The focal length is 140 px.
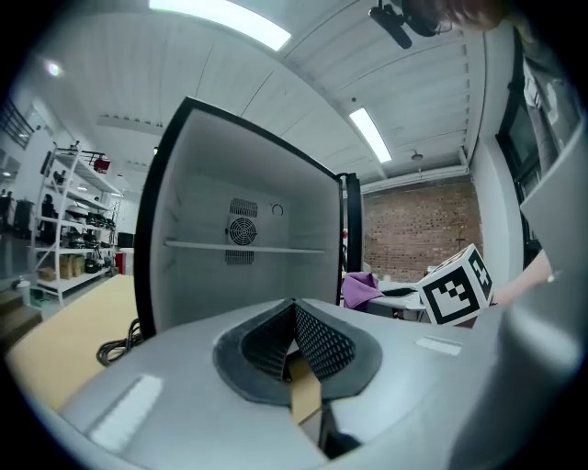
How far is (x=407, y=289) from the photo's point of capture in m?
0.192

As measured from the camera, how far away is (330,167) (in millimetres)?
2925

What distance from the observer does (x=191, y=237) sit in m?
0.308

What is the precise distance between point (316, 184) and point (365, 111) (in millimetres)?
1573

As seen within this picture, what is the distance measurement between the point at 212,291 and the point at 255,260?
157 millimetres

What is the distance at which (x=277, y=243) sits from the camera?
1.567ft

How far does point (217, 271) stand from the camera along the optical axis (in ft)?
1.138

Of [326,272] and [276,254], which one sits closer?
[326,272]

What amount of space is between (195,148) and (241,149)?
0.309 feet

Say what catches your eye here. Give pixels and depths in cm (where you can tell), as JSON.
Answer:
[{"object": "round fan grille", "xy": [242, 229], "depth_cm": 39.0}, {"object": "coiled black cable", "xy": [117, 347]}, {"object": "red brick wall", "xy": [418, 229], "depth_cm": 233.5}]

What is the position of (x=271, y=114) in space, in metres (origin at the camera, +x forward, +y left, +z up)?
(1.633, 0.318, 1.703)

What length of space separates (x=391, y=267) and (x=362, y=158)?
8.009 feet

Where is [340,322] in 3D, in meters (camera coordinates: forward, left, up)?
(0.069, -0.027, -0.052)

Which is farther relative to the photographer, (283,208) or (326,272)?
(283,208)

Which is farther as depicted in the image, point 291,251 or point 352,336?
point 291,251

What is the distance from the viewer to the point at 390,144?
185.9 cm

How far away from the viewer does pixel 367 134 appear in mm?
1455

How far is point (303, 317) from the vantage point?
0.292ft
